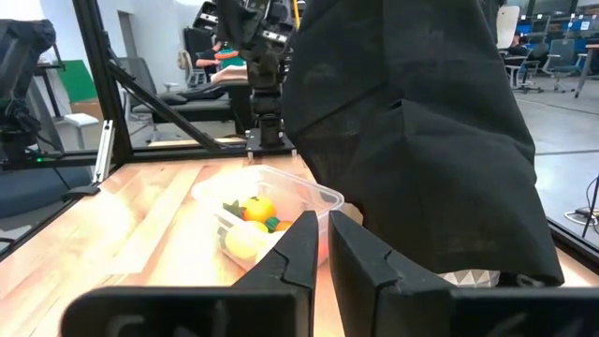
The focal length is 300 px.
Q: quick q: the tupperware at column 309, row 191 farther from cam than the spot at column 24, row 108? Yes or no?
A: No.
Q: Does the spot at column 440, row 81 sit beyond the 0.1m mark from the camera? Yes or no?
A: Yes.
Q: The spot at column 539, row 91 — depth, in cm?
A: I'd estimate 492.0cm.
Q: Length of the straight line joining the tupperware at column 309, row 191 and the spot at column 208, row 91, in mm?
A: Approximately 913mm.
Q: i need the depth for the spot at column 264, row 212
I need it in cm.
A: Looks like 41.5cm.
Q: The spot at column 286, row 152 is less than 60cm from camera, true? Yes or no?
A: No.
